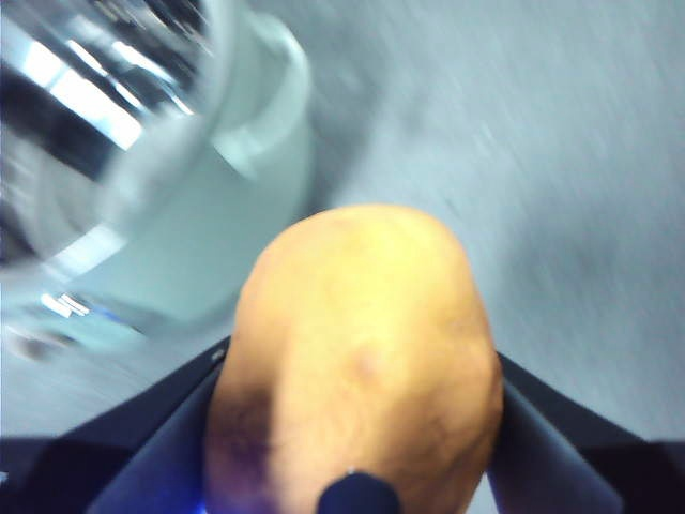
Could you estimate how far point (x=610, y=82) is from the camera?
0.316 meters
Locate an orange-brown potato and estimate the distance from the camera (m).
(x=359, y=387), 0.076 meters
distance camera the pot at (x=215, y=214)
0.253 meters
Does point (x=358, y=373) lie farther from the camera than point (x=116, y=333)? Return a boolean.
False
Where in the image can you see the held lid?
I don't see the held lid anywhere in the frame.
